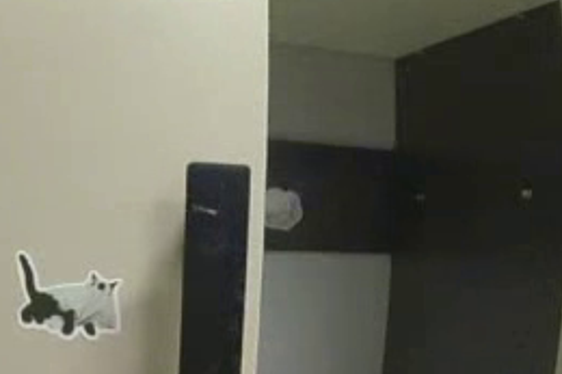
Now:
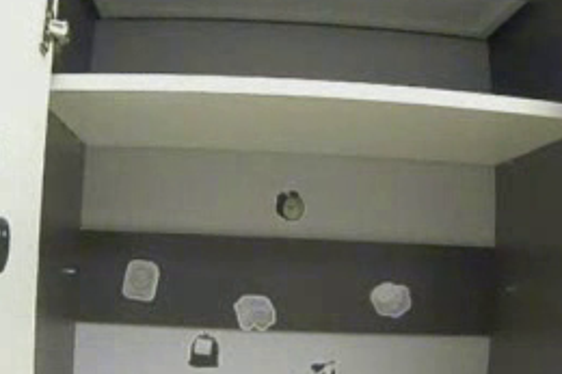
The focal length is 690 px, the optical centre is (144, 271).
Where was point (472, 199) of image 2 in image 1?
[369, 95]
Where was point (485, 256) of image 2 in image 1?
[384, 159]
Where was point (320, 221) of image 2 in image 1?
hidden
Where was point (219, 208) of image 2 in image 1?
hidden
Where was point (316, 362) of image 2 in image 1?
hidden
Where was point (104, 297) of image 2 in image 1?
out of view
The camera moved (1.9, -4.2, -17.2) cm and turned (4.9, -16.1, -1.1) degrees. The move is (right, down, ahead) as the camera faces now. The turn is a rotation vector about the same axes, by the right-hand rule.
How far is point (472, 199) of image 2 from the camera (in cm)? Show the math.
Same point in image 1: (369, 95)
Lens distortion: too large to triangulate
Estimated depth ≈ 77.9 cm
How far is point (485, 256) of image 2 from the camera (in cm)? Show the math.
Same point in image 1: (384, 159)
Lens distortion: too large to triangulate
Estimated depth ≈ 77.6 cm
